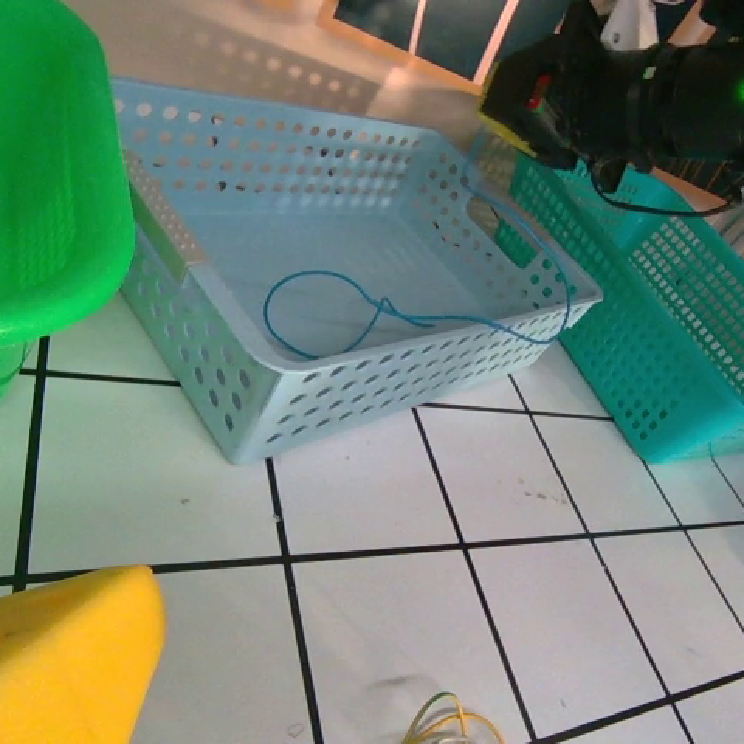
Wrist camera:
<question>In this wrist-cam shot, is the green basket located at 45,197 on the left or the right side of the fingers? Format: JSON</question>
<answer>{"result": "left"}</answer>
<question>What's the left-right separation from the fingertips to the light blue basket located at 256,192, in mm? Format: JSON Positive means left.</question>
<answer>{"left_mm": 139}</answer>
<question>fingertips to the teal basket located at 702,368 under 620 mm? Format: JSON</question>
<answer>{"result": true}</answer>
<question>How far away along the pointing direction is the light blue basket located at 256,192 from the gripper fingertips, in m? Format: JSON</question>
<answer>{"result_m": 0.36}</answer>
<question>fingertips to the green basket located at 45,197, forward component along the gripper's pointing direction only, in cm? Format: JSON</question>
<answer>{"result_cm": 21}</answer>
